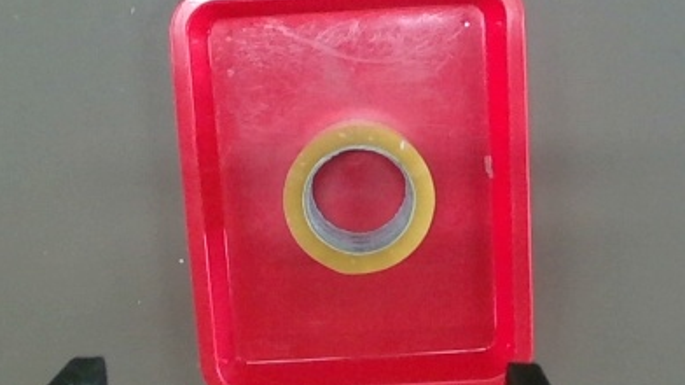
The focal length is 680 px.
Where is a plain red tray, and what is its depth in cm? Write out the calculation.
Location: (280, 60)
Endpoints: (185, 198), (527, 178)
Span in the image = √((527 - 185)² + (198 - 178)²) = 343 px
Actual span ≈ 26.9 cm
Depth = focal length × actual span / span in the image = 680 × 26.9 / 343 = 53.3 cm
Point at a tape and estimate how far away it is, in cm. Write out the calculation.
Location: (350, 252)
Endpoints: (306, 252), (412, 146)
Span in the image = √((412 - 306)² + (252 - 146)²) = 150 px
Actual span ≈ 11.2 cm
Depth = focal length × actual span / span in the image = 680 × 11.2 / 150 = 50.8 cm
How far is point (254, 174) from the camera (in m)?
0.55
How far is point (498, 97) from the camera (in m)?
0.53
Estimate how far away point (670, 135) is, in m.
0.55
